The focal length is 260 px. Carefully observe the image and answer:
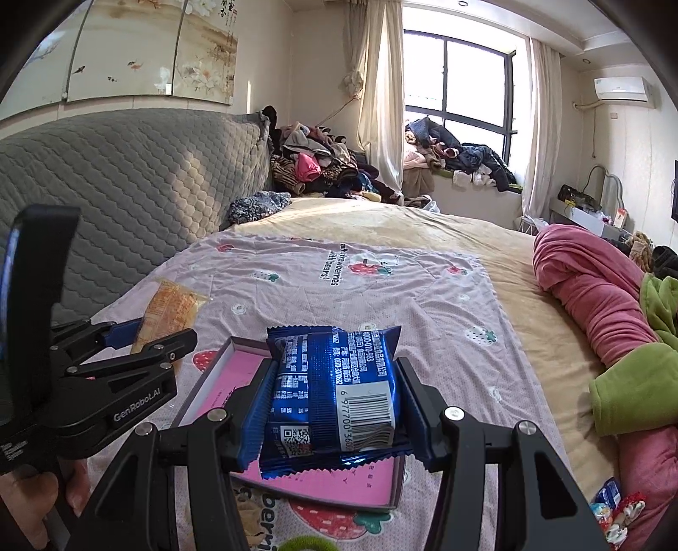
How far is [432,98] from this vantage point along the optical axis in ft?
7.733

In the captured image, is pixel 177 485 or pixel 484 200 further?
pixel 484 200

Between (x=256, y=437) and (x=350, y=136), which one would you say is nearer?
(x=256, y=437)

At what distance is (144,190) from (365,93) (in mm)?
2183

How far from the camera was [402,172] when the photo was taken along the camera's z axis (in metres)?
2.183

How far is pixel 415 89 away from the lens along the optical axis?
2.337m

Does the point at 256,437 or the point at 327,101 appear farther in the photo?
the point at 327,101

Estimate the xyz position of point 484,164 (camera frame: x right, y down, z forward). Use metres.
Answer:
(1.562, -1.391, 2.156)

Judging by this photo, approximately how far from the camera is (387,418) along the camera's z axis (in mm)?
87

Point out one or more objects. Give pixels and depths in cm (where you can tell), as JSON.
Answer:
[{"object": "rolled pink blanket", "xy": [593, 288]}, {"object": "blue snack packet", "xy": [339, 390], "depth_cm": 9.7}]

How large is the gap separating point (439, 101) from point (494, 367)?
334.9cm

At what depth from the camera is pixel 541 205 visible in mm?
2040

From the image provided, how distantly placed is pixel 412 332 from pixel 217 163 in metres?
1.134

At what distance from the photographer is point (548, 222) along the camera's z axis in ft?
7.023

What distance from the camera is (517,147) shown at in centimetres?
216.9

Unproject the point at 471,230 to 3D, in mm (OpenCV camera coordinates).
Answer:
(689, -336, 1168)

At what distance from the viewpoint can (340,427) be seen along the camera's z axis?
8.6 cm

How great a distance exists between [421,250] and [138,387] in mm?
900
